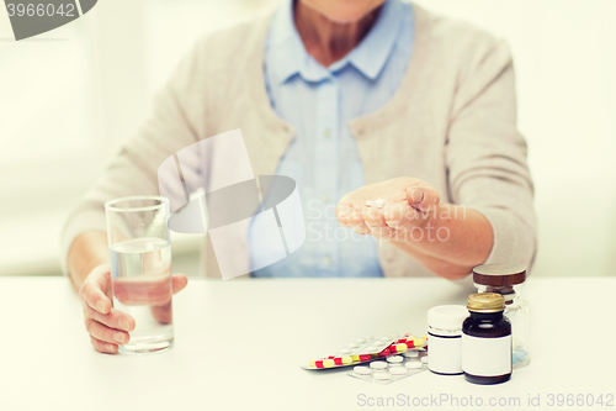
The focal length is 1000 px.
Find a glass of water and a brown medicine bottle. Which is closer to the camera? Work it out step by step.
Glass of water: pixel (142, 269), depth ≈ 91.8 cm
Brown medicine bottle: pixel (487, 340), depth ≈ 82.4 cm
Depths: 82.4 < 91.8
Closer to the camera: brown medicine bottle
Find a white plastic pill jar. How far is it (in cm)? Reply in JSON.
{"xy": [445, 338], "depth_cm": 85.8}
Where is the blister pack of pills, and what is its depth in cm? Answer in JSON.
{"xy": [366, 351], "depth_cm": 89.6}
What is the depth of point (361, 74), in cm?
131.3
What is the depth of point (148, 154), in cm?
129.7
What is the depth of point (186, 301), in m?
1.093
